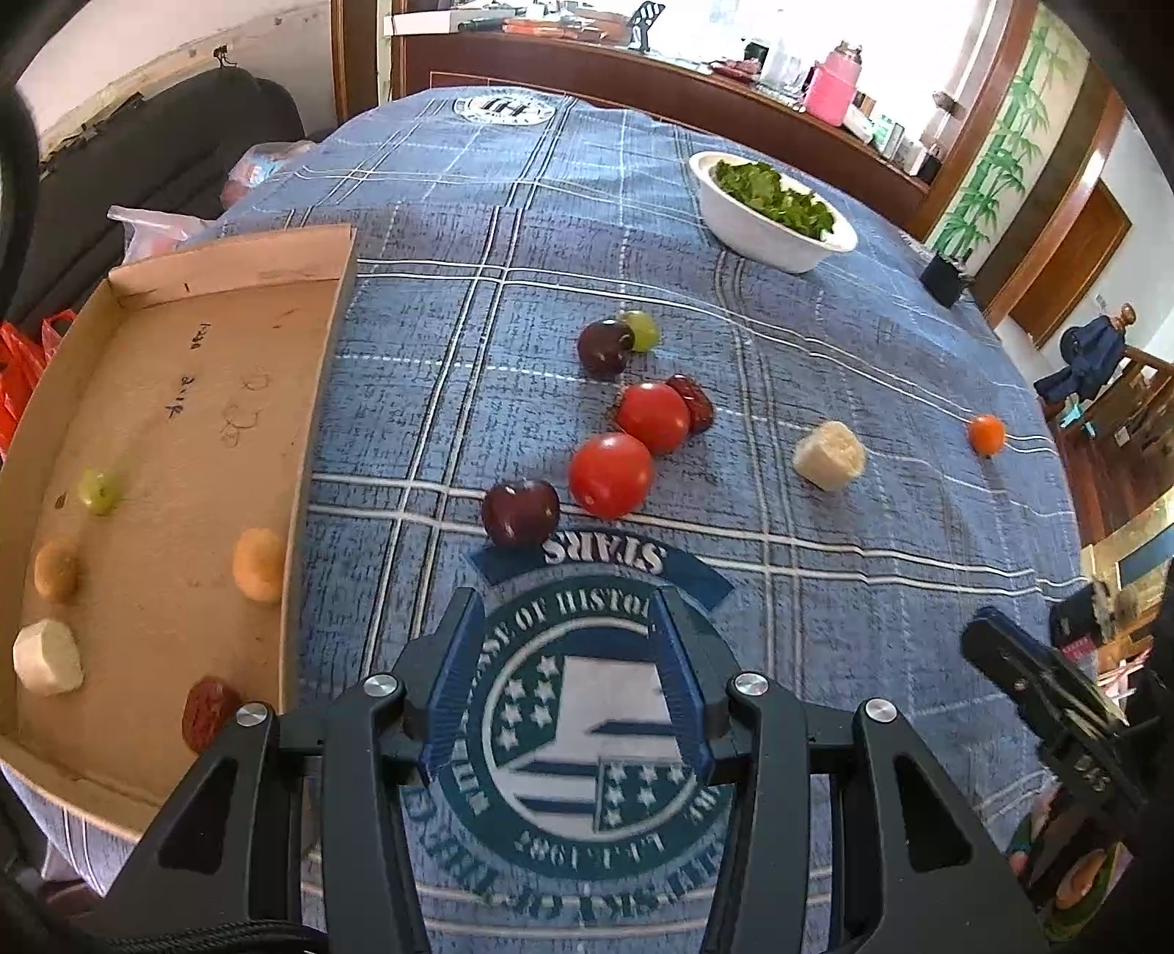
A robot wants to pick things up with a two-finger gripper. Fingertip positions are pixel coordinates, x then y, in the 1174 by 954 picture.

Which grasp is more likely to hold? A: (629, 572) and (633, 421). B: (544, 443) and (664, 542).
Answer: B

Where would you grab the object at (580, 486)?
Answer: [[546, 459], [664, 514]]

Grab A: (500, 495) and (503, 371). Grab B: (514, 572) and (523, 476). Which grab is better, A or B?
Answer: B

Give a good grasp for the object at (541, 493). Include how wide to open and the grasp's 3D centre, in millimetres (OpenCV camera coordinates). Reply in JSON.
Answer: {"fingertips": [[518, 473], [523, 577]], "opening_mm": 44, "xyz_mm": [-17, 16, 174]}

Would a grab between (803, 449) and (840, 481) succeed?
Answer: No

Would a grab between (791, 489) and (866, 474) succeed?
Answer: Yes

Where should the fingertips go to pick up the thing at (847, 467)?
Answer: [[792, 426], [855, 503]]

